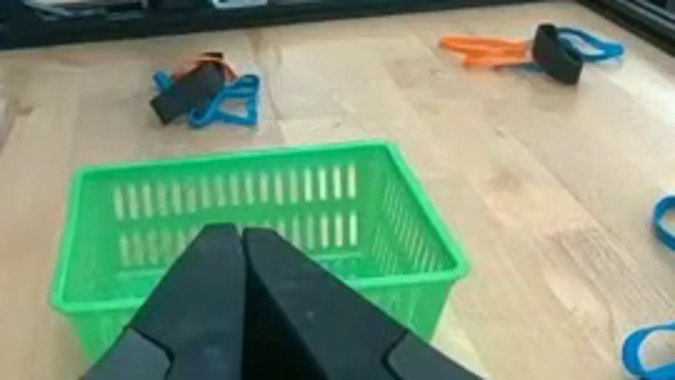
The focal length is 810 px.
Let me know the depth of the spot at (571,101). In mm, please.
Depth: 580 millimetres.
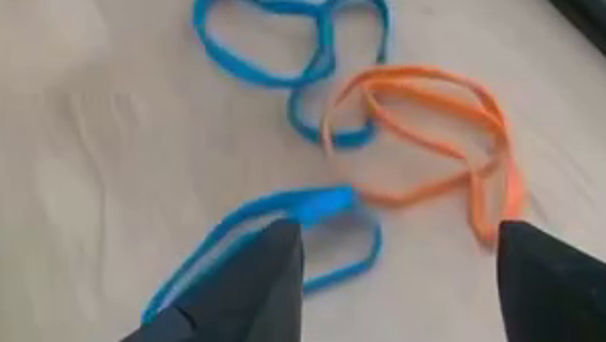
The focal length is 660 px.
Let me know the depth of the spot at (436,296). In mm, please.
Depth: 203 millimetres.
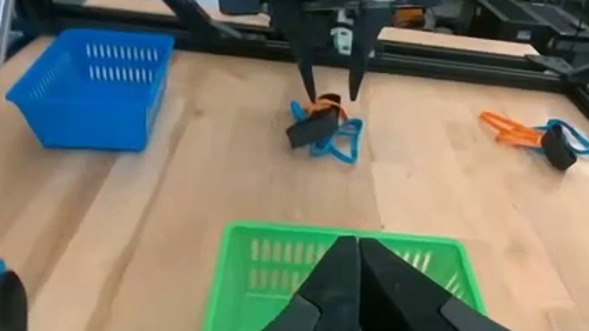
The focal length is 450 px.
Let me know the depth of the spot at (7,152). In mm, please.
Depth: 400 millimetres.
